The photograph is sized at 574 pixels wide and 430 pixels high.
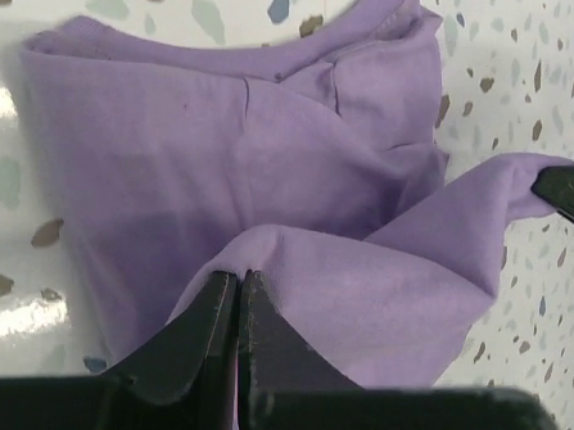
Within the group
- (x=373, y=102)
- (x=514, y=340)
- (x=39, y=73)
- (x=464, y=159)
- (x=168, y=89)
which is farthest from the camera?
(x=514, y=340)

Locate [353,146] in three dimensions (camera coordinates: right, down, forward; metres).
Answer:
(0.035, -0.037, 0.269)

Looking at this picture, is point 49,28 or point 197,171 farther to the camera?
point 197,171

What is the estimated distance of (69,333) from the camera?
20.6 cm

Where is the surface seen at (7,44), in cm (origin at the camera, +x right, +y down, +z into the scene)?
(-10.2, -6.2, 17.4)

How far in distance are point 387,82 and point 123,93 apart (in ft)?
0.507

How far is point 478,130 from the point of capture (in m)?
0.373

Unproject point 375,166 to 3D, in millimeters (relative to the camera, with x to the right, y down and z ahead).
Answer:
(49, -27, 279)

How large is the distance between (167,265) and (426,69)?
0.196 metres

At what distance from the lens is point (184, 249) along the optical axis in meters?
0.216

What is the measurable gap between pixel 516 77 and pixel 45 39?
351 mm

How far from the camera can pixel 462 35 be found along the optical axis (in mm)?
344

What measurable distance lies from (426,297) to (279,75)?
0.416 ft

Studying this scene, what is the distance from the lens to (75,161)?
186 millimetres

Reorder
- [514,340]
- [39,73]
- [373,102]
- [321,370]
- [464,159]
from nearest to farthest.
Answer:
[321,370] → [39,73] → [373,102] → [464,159] → [514,340]

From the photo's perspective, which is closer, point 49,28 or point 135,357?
point 135,357

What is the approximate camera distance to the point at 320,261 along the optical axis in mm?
172

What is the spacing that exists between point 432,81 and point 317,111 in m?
0.097

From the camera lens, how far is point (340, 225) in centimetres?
27.6

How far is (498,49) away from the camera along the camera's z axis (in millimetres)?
374

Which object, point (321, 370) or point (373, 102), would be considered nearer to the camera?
point (321, 370)

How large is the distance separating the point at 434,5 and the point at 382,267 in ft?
0.697

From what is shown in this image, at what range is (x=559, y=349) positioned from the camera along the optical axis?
1.735 ft
